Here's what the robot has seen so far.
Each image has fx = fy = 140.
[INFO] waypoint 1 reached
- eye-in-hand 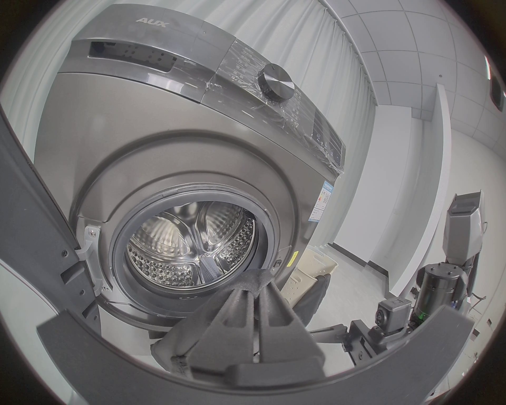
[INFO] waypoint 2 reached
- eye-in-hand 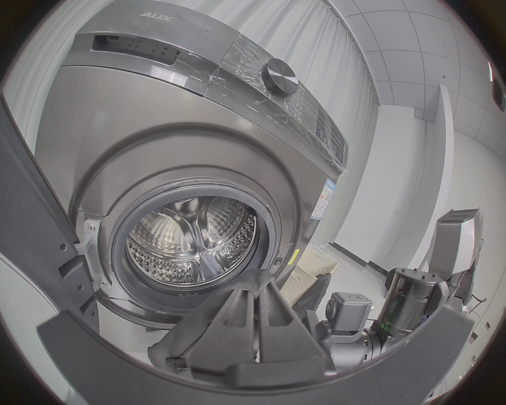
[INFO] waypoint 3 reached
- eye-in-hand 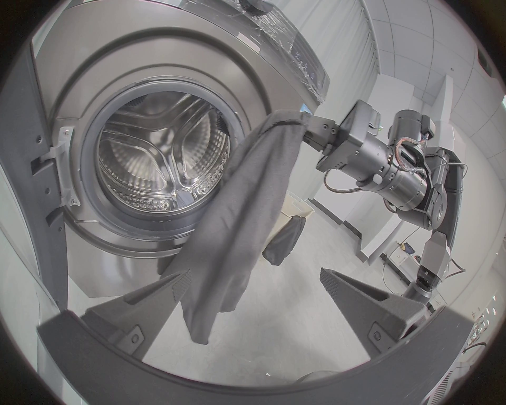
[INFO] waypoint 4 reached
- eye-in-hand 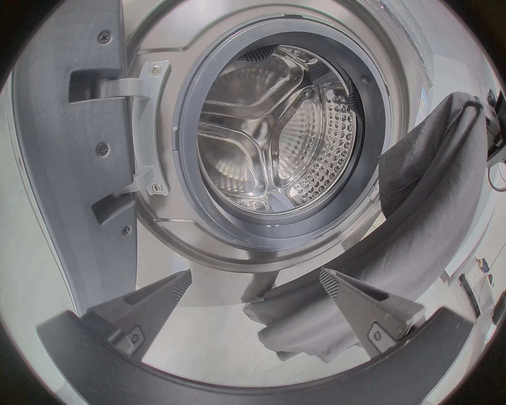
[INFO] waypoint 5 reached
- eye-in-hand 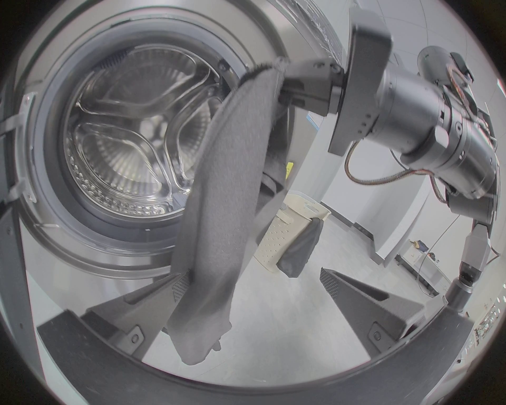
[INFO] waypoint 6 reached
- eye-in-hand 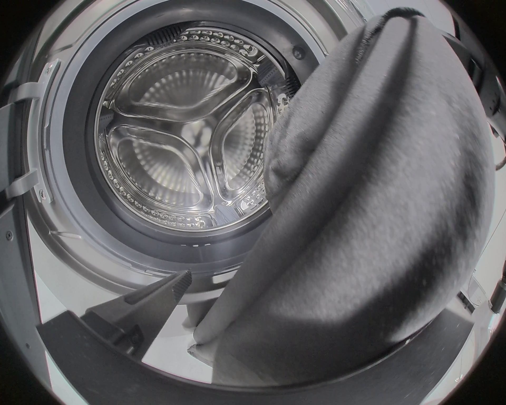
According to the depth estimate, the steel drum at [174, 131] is 30.6 centimetres from the camera.
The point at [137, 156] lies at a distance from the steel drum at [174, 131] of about 12.4 centimetres.
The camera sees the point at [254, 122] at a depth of 40.1 centimetres.
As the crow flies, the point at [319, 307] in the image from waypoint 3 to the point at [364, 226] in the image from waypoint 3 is 208.0 centimetres.
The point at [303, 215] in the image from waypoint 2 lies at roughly 31.9 centimetres from the camera.
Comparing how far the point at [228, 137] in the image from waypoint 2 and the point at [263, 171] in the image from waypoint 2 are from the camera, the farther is the point at [263, 171] in the image from waypoint 2.
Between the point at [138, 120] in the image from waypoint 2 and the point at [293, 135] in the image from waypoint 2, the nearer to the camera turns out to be the point at [138, 120] in the image from waypoint 2.
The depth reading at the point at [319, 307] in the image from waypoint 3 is 63.5 centimetres.
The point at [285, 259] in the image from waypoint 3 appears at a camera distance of 89.3 centimetres.
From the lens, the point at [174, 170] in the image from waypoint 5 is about 42.8 centimetres away.
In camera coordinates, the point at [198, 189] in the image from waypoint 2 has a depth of 17.4 centimetres.
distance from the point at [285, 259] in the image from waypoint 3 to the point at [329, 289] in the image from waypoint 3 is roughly 89.7 centimetres
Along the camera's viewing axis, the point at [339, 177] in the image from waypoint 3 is 202.7 centimetres out.
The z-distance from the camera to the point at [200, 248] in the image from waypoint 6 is 20.9 centimetres.
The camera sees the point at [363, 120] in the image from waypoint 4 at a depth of 18.6 centimetres.
